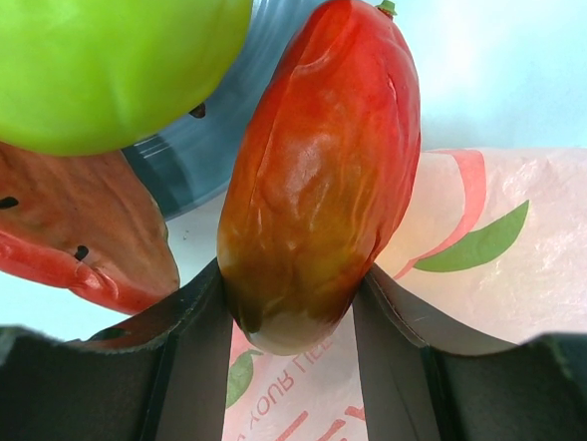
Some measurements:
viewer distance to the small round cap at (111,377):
Can't see any small round cap.
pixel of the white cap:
Not in the image.
